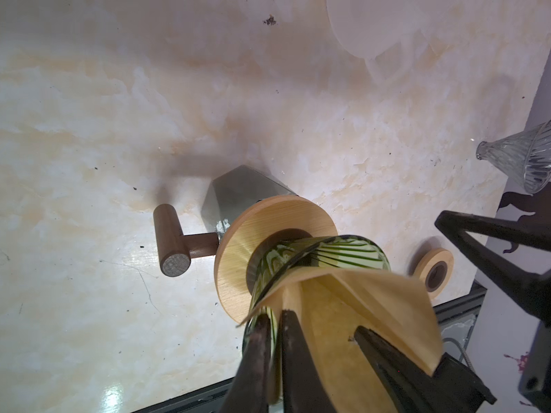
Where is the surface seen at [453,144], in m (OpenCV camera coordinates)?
(0.302, -0.098, 0.387)

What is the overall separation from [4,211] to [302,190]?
27.1cm

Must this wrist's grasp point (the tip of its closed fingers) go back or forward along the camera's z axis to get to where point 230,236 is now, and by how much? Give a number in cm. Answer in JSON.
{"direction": "forward", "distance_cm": 5.4}

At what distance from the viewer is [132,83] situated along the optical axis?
0.19 meters

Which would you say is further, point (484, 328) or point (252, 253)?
point (484, 328)

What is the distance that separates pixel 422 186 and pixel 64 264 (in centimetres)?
47.5

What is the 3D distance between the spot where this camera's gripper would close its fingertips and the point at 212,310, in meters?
0.22

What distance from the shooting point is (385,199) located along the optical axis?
35.6 centimetres

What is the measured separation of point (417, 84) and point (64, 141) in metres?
0.41

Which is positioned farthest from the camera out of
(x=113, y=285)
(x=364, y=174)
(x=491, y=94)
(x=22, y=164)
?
(x=491, y=94)

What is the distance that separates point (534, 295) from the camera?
0.474 feet

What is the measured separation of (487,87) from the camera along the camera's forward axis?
1.249 ft

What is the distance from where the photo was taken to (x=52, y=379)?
0.23m

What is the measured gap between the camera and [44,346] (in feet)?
0.72

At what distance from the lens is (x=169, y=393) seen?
0.972 ft

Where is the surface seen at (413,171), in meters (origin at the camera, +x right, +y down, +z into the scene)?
(0.218, -0.052, 0.364)

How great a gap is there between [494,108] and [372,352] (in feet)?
1.67

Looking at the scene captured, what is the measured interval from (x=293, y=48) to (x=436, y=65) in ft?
0.76

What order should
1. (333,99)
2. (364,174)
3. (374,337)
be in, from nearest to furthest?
(374,337) < (333,99) < (364,174)

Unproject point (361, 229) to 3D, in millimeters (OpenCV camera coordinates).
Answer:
(130, 32, 353)

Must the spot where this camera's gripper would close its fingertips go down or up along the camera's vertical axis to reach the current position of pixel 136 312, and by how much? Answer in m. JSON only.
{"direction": "down", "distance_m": 0.058}

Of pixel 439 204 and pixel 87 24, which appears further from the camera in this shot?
pixel 439 204

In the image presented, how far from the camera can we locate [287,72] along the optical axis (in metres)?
0.24

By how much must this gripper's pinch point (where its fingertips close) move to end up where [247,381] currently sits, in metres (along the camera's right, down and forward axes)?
(-0.006, -0.004, -0.034)

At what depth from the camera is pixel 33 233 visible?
7.55 inches

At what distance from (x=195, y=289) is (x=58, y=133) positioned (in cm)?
18.6

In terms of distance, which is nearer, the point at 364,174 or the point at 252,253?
the point at 252,253
